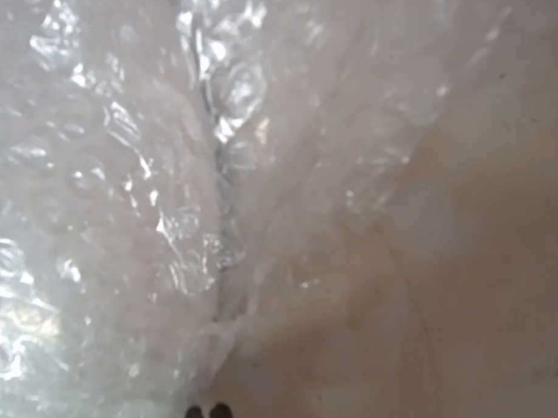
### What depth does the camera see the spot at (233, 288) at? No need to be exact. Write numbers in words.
Nine centimetres

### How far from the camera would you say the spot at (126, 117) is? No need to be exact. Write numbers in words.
Eight centimetres

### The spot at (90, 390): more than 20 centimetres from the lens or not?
No

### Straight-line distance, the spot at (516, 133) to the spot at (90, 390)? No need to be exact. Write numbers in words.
Eleven centimetres

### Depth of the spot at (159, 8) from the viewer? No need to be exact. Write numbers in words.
Eight centimetres

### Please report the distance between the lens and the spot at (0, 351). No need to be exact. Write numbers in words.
Eight centimetres

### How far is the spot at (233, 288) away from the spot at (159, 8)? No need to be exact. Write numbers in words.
Six centimetres

